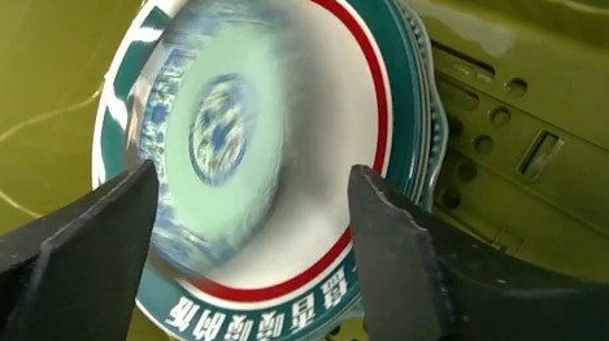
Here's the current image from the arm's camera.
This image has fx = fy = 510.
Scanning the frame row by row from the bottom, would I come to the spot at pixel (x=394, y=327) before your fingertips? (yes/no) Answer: yes
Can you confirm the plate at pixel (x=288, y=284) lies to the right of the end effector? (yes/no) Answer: yes
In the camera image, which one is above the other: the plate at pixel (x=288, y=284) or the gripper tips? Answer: the gripper tips
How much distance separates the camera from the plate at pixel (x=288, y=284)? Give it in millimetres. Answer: around 208 mm
